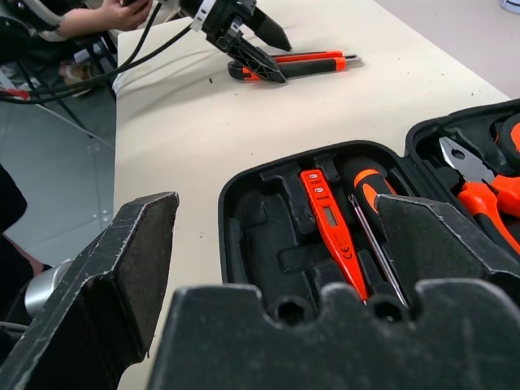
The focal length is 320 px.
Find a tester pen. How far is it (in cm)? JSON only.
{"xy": [331, 227], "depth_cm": 21.4}
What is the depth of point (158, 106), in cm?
37.8
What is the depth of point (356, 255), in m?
0.202
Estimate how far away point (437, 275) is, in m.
0.072
